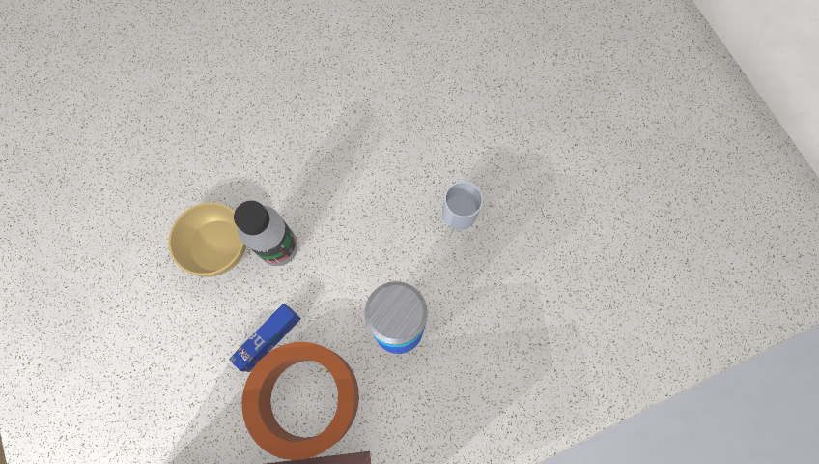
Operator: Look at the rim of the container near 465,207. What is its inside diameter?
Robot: Roughly 0.038 metres.
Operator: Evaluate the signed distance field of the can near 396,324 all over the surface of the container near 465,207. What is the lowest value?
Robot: Roughly 0.102 metres.
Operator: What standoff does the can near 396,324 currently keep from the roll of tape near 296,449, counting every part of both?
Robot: Roughly 0.038 metres.
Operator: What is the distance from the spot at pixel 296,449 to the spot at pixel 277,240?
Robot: Roughly 0.197 metres.
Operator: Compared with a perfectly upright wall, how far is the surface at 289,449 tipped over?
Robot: Roughly 90 deg.
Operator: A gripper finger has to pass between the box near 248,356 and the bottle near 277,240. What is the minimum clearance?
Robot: Roughly 0.049 metres.
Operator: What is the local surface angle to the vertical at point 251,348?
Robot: Roughly 89 deg.
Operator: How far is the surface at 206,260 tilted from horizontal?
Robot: Roughly 0 deg.
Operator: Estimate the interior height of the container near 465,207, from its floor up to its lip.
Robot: Roughly 0.039 metres.
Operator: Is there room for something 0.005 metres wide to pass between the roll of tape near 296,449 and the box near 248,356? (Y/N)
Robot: Y.
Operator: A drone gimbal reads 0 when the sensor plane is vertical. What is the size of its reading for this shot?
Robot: Roughly 74 deg.
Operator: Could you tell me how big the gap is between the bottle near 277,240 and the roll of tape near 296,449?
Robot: Roughly 0.092 metres.
